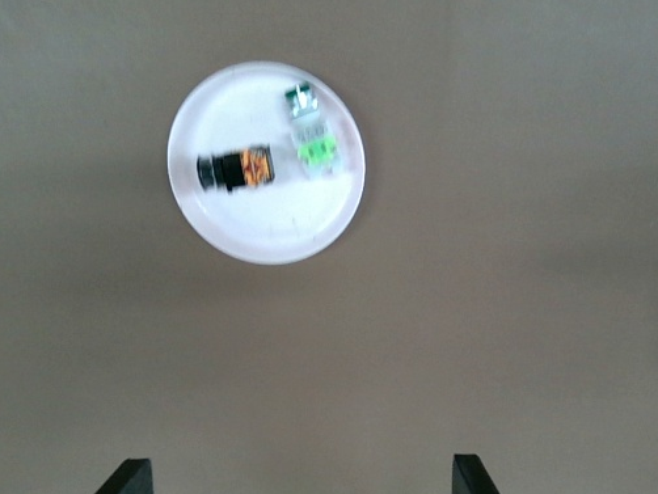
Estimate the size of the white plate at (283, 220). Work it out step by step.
Actual size ≈ 18.8 cm
Edge pixels: (266, 62), (266, 262)
Size in the image = 262 − 62 = 200 px
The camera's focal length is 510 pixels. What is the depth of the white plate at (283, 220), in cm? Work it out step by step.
Depth = focal length × actual size / size in the image = 510 × 18.8 / 200 = 47.9 cm
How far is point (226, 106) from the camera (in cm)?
46.9
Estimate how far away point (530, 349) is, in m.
0.557
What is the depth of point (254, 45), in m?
0.453
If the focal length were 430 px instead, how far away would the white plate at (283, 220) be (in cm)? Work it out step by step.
Depth = focal length × actual size / size in the image = 430 × 18.8 / 200 = 40.4 cm
